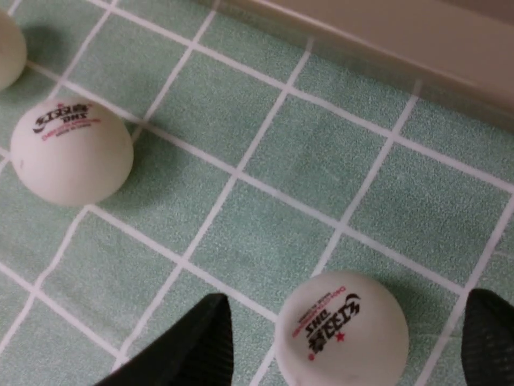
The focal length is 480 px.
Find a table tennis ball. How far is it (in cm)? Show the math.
Pixel: (70, 143)
Opposite edges: (71, 97), (71, 205)
Size in the image = 205 - 97 = 108 px
Physical size ≈ 3.8 cm
Distance from the camera = focal length × physical size / size in the image = 480 × 3.8 / 108 = 16.9 cm
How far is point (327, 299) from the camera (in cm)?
13.4
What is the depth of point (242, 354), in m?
0.17
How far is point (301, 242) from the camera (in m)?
0.18
